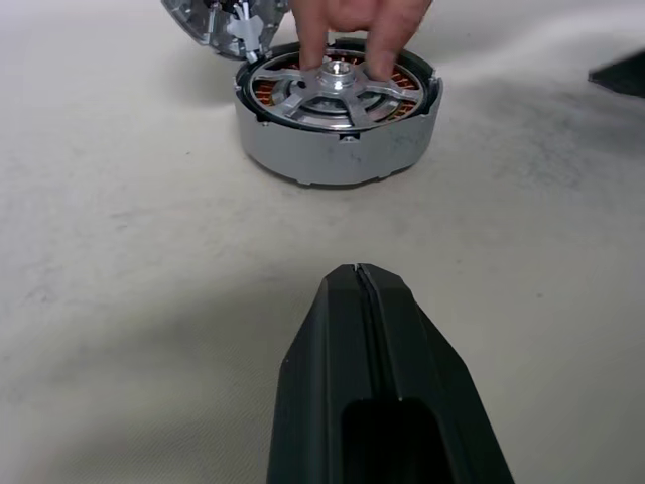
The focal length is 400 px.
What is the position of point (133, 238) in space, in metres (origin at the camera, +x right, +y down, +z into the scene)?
(-0.072, -0.002, 0.149)

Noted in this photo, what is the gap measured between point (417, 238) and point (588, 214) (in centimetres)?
7.1

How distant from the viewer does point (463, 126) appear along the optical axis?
20.0 cm

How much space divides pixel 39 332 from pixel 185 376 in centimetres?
5.2

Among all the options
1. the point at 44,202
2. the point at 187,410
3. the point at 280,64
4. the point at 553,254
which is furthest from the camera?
the point at 280,64

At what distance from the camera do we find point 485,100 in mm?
217

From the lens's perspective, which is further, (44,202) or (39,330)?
(44,202)

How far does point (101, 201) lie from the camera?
16.4 centimetres

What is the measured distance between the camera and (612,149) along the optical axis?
186mm

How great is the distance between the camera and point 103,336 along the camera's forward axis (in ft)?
0.399

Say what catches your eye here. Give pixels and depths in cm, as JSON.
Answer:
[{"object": "motor housing", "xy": [339, 130], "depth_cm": 15.5}, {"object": "spoked rotor", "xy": [333, 85], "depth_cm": 17.5}]

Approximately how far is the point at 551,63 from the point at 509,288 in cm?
19.2

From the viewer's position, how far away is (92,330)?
0.403ft

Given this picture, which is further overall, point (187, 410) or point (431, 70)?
point (431, 70)

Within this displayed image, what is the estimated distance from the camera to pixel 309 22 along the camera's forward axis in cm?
18.0

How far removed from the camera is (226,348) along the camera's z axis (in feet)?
0.389

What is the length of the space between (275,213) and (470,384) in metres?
0.109

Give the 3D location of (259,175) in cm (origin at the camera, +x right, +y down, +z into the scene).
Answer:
(-2.8, -2.9, 17.5)
